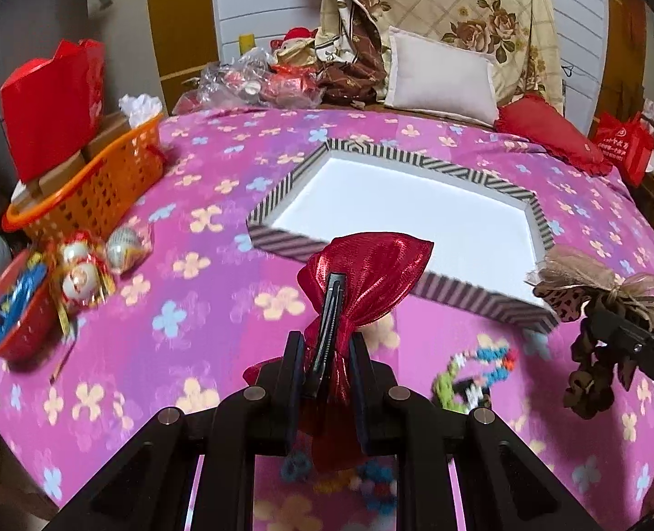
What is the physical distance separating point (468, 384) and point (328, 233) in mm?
207

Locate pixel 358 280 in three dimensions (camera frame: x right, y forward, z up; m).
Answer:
(0.014, 0.124, -0.007)

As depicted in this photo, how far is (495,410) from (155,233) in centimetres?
41.6

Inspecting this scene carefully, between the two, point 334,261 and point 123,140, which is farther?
point 123,140

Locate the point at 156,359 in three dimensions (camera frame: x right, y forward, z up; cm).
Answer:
(-15.1, 20.5, -8.2)

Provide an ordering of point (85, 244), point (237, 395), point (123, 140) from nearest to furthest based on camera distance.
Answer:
1. point (237, 395)
2. point (85, 244)
3. point (123, 140)

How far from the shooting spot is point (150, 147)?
0.37 metres

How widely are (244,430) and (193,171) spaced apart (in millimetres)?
481

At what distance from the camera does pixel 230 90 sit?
0.68m

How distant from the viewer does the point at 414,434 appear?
0.195ft

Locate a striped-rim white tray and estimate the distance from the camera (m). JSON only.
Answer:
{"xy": [423, 213], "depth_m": 0.331}

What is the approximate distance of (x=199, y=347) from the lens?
21.6 centimetres

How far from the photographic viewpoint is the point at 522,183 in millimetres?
413

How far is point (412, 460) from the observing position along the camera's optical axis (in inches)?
2.02

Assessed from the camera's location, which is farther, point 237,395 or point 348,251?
point 348,251

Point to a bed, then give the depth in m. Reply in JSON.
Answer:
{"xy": [182, 323], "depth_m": 0.232}

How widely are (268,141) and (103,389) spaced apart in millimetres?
488

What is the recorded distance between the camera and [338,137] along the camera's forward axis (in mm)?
507

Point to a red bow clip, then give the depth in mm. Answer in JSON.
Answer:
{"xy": [364, 276], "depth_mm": 124}

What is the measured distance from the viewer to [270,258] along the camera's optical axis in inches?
11.28
